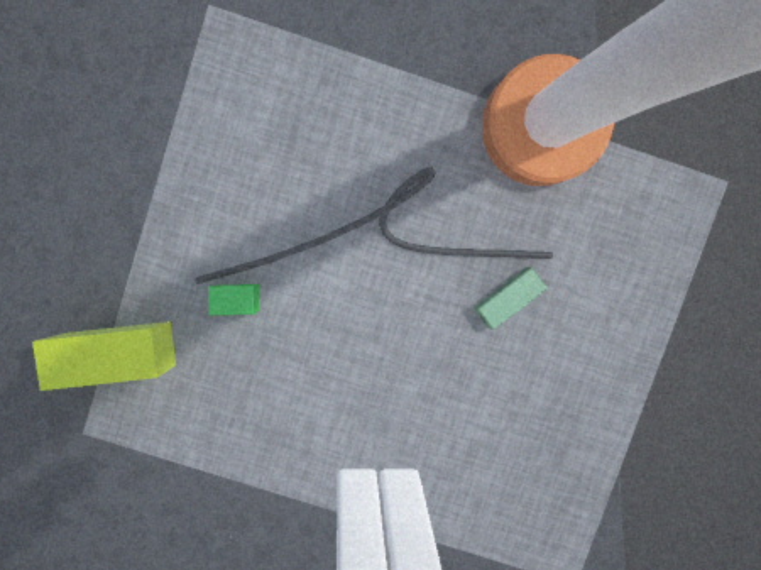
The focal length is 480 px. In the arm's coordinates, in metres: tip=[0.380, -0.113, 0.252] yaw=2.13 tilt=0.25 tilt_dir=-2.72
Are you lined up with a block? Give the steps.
Block: at (234, 300)
Spot straight below the gripper: (342, 346)
Gap right in the picture ≈ -0.077 m
Gap up in the picture ≈ 0.039 m
Picture right, in the arm's axes = (cos(yaw), sin(yaw)) = (cos(2.13), sin(2.13)) = (-0.531, 0.848)
Picture up, in the arm's axes = (-sin(yaw), cos(yaw)) = (-0.848, -0.531)
Move = gap right · picture right + gap up · picture up = -0.077 · (-0.531, 0.848) + 0.039 · (-0.848, -0.531) = (0.008, -0.086) m
New position = tip + move = (0.380, -0.113) + (0.008, -0.086) = (0.388, -0.199) m
Length of the move = √(0.008² + (-0.086)²) = 0.086 m
Lined up (within 0.02 m)? 0.086 ≥ 0.02, so no
